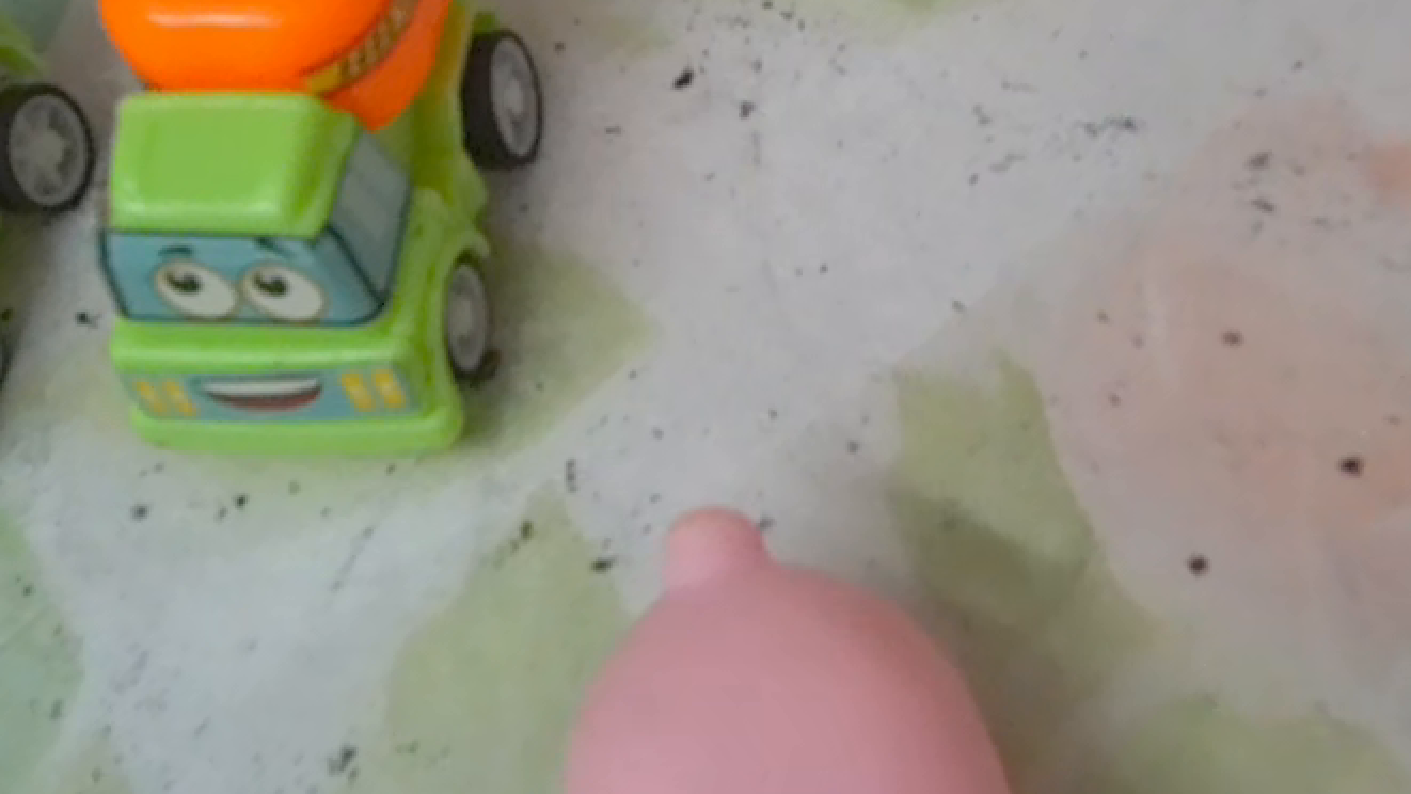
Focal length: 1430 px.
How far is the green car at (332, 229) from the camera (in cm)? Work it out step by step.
Real size: about 3.0 cm
Edges: (105, 229), (483, 229)
Size in pixels = 483 - 105 = 378 px
Distance = focal length * real size / size in pixels = 1430 * 3.0 / 378 = 11.3 cm
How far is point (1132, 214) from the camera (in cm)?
13.0
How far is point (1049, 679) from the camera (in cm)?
11.2
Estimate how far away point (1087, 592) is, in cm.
11.5
